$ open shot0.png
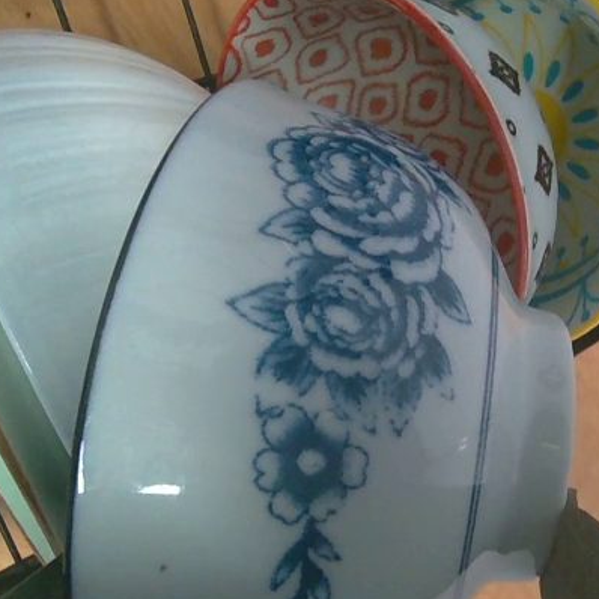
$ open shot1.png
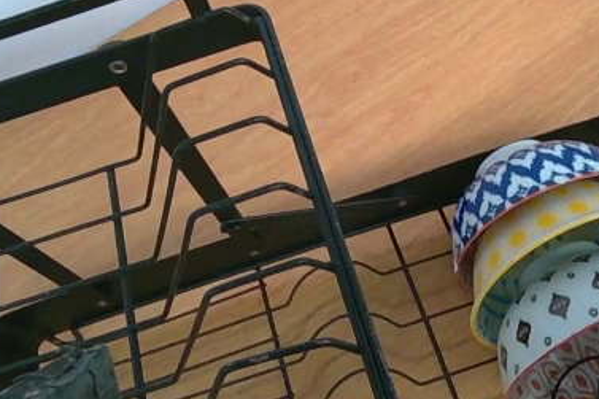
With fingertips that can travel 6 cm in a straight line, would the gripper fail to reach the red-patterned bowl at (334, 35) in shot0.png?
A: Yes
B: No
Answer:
A: Yes
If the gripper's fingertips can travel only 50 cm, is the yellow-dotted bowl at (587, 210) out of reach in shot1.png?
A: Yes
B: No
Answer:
B: No
